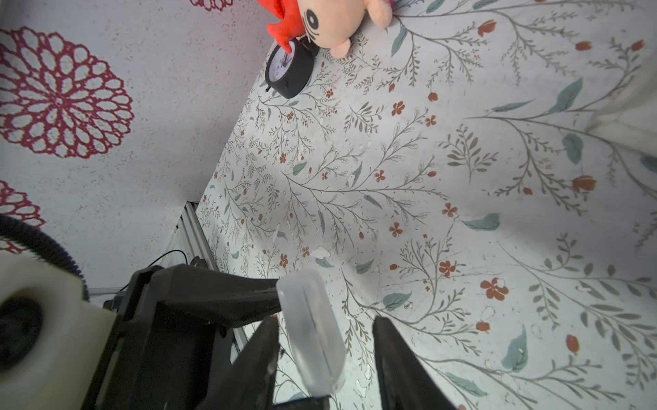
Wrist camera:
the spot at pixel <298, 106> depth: 40.8 centimeters
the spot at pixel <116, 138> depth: 50.0 centimeters
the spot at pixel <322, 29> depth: 31.6 centimeters
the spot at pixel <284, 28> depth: 36.7 centimeters
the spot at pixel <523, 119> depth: 19.5 centimeters
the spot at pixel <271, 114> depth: 46.2 centimeters
